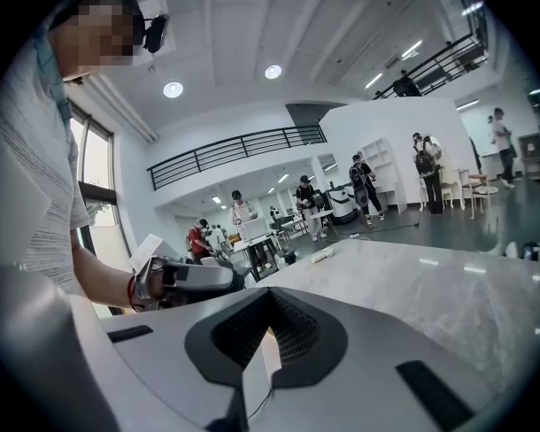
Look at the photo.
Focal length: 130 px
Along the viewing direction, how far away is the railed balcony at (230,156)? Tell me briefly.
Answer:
Estimated at 3.90 m.
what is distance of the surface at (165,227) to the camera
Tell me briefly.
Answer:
3.53 m or so.
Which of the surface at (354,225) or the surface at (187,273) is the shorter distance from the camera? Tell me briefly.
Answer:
The surface at (187,273), I think.
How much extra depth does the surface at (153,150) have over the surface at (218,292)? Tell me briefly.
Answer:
It's 3.12 m deeper.
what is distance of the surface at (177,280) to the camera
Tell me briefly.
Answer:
It's roughly 0.14 m from the lens.
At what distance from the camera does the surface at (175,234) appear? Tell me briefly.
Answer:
Depth: 3.92 m.
